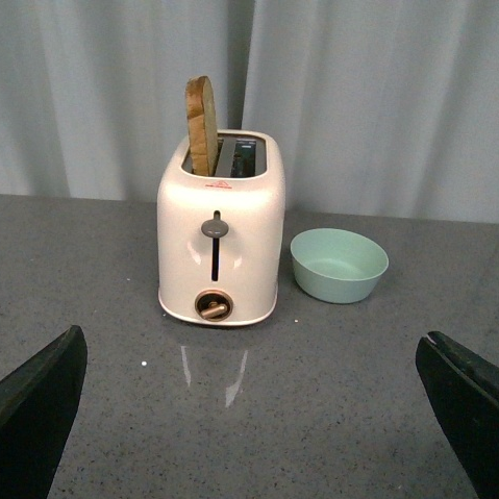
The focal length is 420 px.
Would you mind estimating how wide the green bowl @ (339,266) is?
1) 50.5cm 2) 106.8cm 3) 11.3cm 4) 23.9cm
3
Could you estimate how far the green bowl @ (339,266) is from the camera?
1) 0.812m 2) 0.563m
2
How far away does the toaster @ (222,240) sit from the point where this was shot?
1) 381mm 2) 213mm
1
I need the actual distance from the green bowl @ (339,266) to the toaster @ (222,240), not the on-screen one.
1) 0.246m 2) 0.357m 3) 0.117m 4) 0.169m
1
